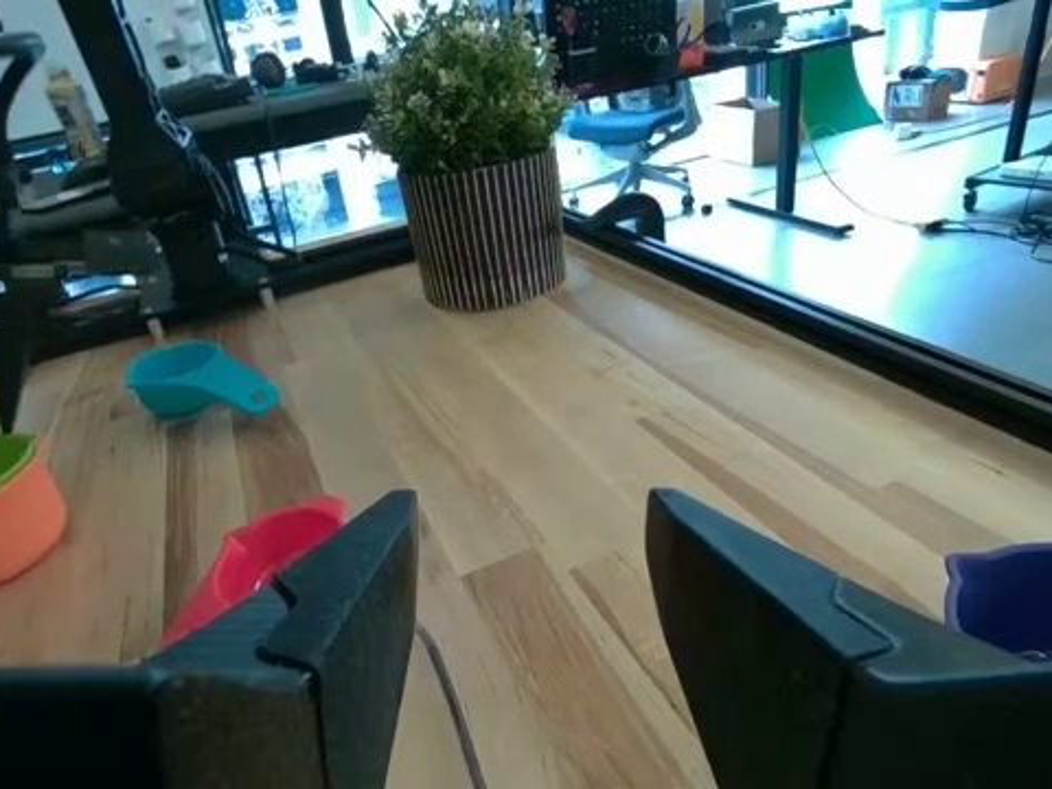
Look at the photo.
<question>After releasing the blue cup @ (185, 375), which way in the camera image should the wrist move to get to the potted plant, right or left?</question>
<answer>right</answer>
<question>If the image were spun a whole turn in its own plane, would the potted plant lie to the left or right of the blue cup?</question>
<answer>right</answer>
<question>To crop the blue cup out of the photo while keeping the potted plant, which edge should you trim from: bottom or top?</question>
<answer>bottom</answer>
